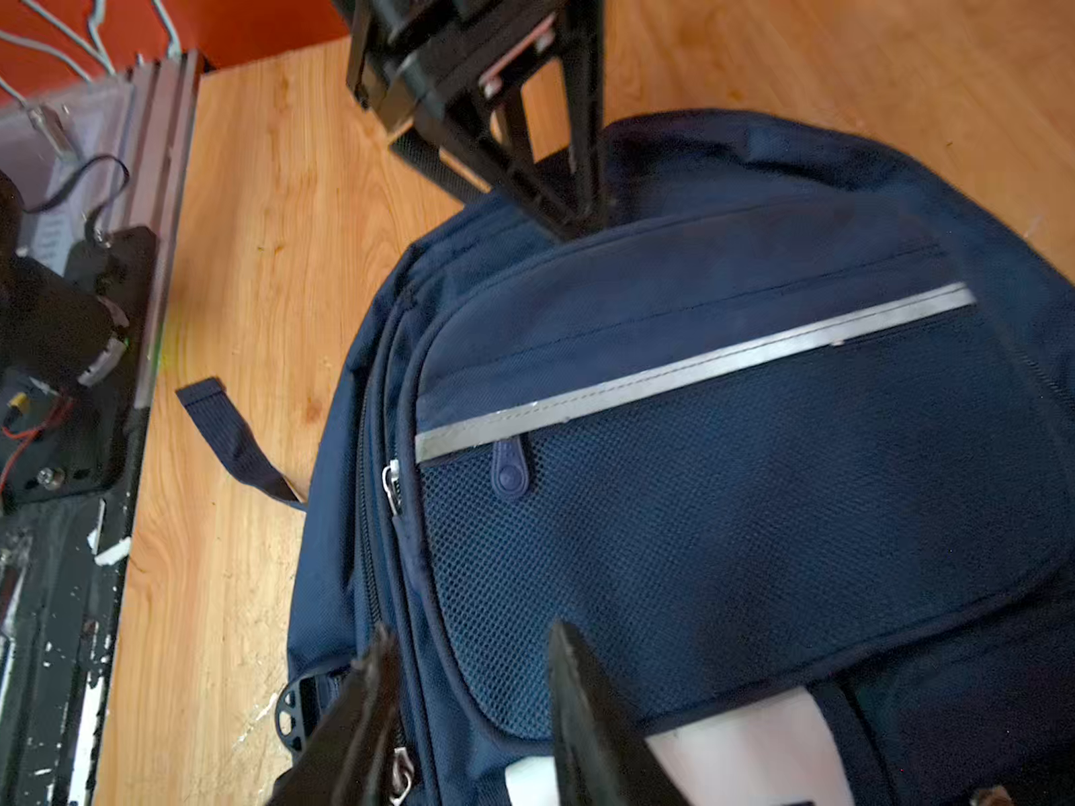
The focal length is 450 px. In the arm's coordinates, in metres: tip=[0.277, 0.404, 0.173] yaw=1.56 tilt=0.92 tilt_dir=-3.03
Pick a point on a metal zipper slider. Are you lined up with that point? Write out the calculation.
Metal zipper slider: pixel (393, 465)
Spot straight below the gripper: (504, 634)
Error right in the picture ≈ -0.045 m
Error up in the picture ≈ 0.060 m
Picture right, in the arm's axes = (cos(yaw), sin(yaw)) = (cos(1.56), sin(1.56)) = (0.011, 1.000)
Picture up, in the arm's axes = (-sin(yaw), cos(yaw)) = (-1.000, 0.011)
Move = error right × picture right + error up × picture up = -0.045 × (0.011, 1.000) + 0.060 × (-1.000, 0.011) = (-0.060, -0.044) m
New position = tip + move = (0.277, 0.404) + (-0.060, -0.044) = (0.217, 0.360) m
Distance to move = √((-0.060)² + (-0.044)²) = 0.074 m
Lined up (within 0.02 m)? 0.074 ≥ 0.02, so no
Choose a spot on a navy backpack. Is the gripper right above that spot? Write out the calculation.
Navy backpack: pixel (752, 432)
Spot straight below the gripper: (504, 634)
Error right in the picture ≈ 0.098 m
Error up in the picture ≈ 0.066 m
Picture right, in the arm's axes = (cos(yaw), sin(yaw)) = (cos(1.56), sin(1.56)) = (0.011, 1.000)
Picture up, in the arm's axes = (-sin(yaw), cos(yaw)) = (-1.000, 0.011)
Move = error right × picture right + error up × picture up = 0.098 × (0.011, 1.000) + 0.066 × (-1.000, 0.011) = (-0.065, 0.099) m
New position = tip + move = (0.277, 0.404) + (-0.065, 0.099) = (0.212, 0.503) m
Distance to move = √((-0.065)² + 0.099²) = 0.118 m
Lined up (within 0.02 m)? 0.118 ≥ 0.02, so no
